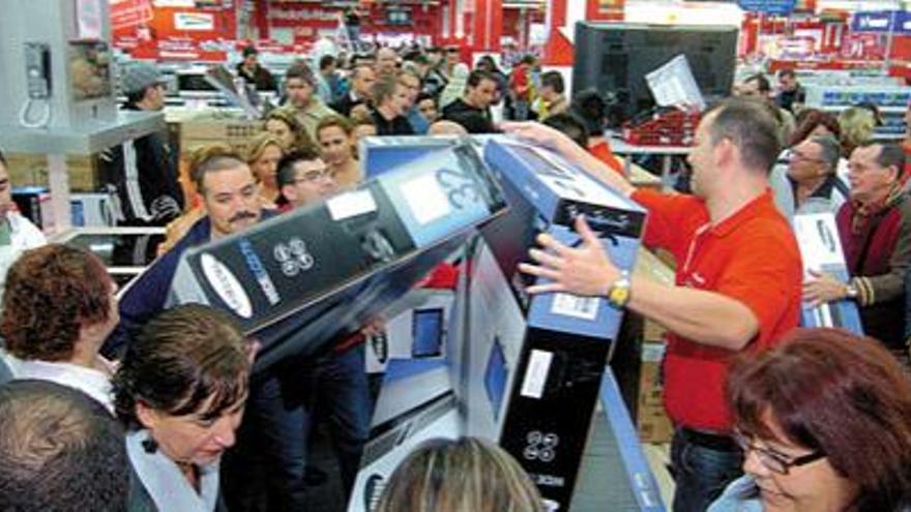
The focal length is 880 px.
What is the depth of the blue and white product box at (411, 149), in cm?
247.9
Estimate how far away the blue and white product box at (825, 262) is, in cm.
283.6
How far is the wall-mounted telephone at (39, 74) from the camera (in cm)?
358.0
